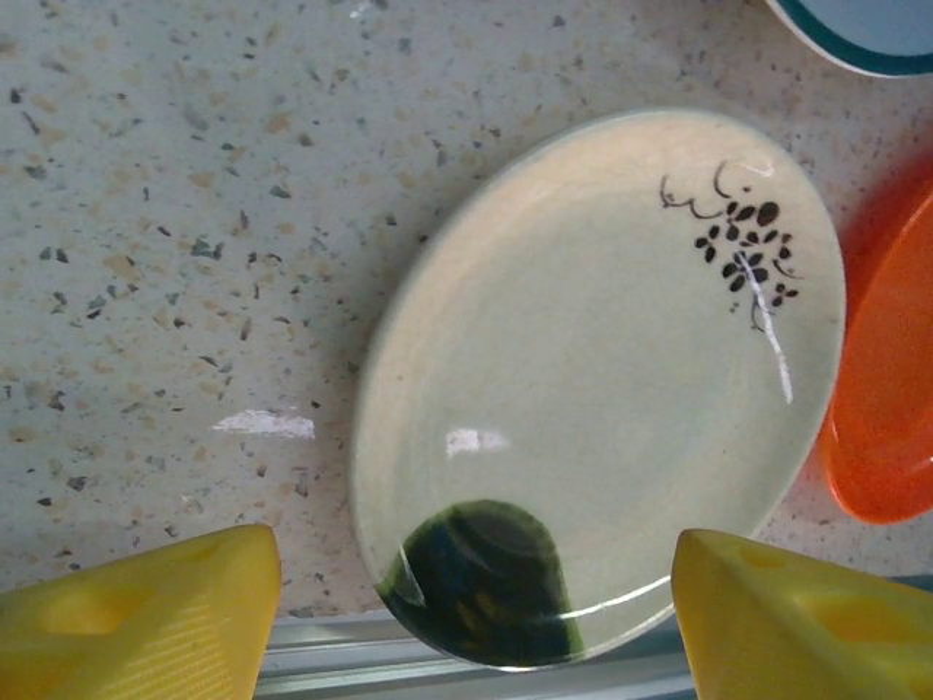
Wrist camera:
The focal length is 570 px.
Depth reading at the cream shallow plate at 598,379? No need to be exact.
approx. 16 cm
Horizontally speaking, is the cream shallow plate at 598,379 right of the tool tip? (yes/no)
yes
